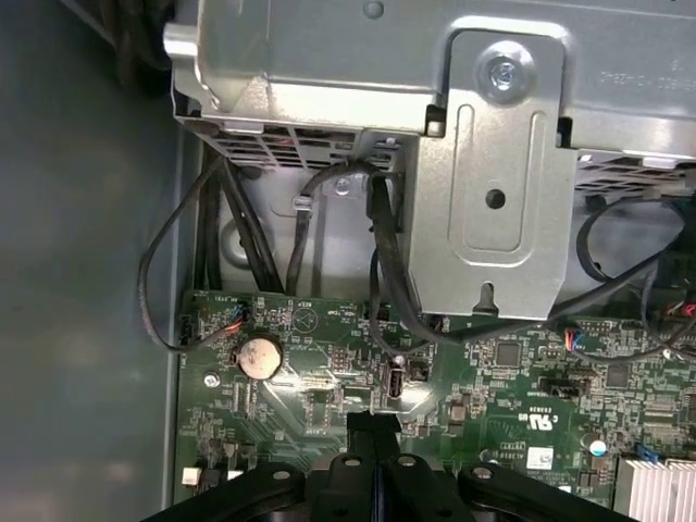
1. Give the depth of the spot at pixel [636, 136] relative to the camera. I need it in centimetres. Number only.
13.1
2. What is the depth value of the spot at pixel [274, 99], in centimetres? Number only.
12.7
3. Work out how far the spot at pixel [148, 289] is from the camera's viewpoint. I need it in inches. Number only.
6.9
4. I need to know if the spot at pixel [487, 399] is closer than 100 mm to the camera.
No.
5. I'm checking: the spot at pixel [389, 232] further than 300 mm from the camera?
No.
